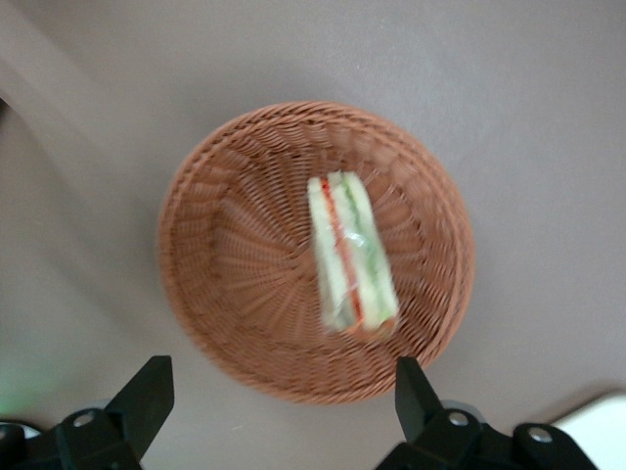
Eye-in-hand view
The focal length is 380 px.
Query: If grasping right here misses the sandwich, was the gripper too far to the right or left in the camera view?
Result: left
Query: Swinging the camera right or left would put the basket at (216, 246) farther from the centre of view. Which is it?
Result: right
